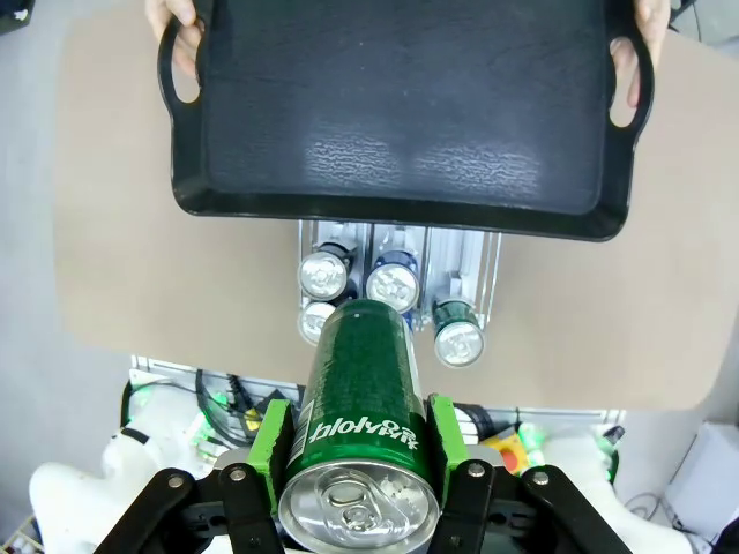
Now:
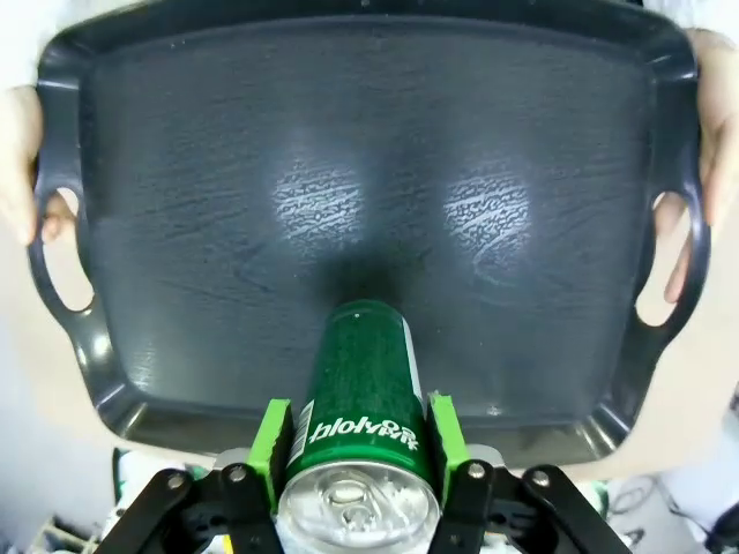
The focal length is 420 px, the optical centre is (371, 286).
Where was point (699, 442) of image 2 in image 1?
[703, 381]
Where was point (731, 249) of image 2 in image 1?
[709, 179]
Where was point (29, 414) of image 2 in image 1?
[32, 395]
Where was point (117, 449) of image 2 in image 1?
[129, 384]
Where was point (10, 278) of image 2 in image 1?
[68, 180]
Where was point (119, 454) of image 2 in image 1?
[131, 390]
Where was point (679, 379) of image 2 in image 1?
[676, 300]
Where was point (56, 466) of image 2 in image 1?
[52, 452]
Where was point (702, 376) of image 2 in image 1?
[698, 303]
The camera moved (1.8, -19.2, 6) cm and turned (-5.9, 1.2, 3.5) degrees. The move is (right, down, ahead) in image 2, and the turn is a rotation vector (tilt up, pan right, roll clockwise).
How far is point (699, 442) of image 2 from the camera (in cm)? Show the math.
Same point in image 1: (703, 381)
Lens distortion: too large to triangulate
Depth ≈ 51.7 cm
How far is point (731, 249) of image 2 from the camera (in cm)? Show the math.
Same point in image 1: (709, 179)
Lens distortion: too large to triangulate
Depth ≈ 39.8 cm
